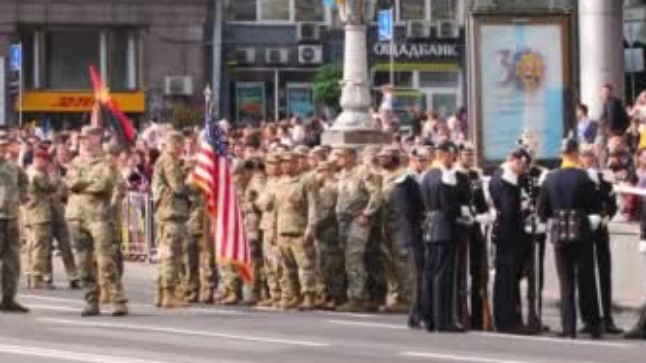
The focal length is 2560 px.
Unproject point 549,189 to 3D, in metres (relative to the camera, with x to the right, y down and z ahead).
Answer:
(2.05, 0.07, 23.08)

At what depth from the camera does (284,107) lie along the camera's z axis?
62.7m

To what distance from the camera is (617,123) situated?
113ft

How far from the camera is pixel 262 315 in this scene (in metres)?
25.6

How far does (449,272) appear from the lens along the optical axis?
23.6 metres

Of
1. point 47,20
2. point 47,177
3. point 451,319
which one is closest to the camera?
point 451,319

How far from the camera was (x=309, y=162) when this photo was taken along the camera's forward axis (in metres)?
27.6

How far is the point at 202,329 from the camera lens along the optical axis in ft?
76.6

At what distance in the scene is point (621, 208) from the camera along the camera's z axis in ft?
95.7

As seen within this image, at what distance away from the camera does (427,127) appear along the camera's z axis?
131 feet

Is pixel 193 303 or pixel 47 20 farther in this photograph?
pixel 47 20

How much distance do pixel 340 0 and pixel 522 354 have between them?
19.1 metres

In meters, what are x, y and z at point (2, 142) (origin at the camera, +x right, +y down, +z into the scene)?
(-3.17, -0.38, 25.27)

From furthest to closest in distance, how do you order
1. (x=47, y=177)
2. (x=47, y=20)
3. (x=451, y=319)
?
(x=47, y=20) > (x=47, y=177) > (x=451, y=319)

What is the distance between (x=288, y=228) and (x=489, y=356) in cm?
672

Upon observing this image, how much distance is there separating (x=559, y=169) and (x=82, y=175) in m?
4.68

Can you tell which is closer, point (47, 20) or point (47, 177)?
point (47, 177)

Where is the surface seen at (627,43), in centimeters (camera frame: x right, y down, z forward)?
(769, -348, 6466)

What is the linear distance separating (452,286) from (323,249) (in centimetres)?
350

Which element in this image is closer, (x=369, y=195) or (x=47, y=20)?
(x=369, y=195)

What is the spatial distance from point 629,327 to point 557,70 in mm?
4954

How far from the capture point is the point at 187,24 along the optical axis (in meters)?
61.5

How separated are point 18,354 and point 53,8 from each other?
4124 centimetres
